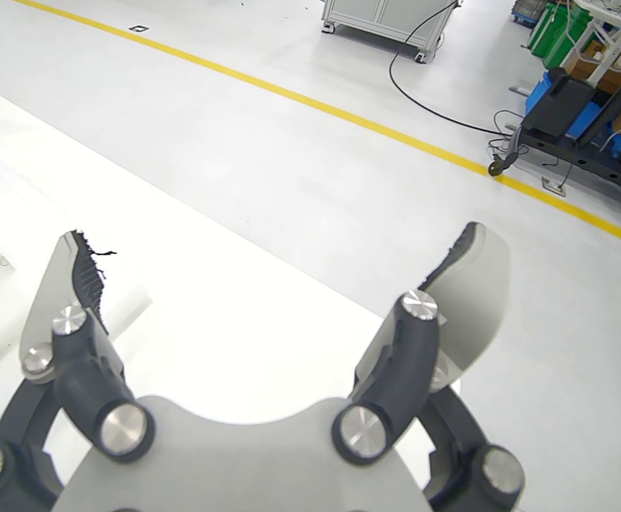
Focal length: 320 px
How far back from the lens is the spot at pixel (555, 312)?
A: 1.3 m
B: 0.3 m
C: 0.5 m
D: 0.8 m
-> A
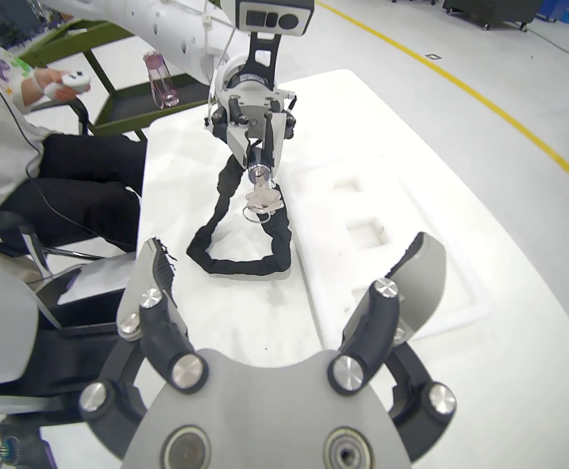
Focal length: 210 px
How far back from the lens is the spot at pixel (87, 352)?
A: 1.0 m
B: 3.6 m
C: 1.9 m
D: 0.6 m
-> D
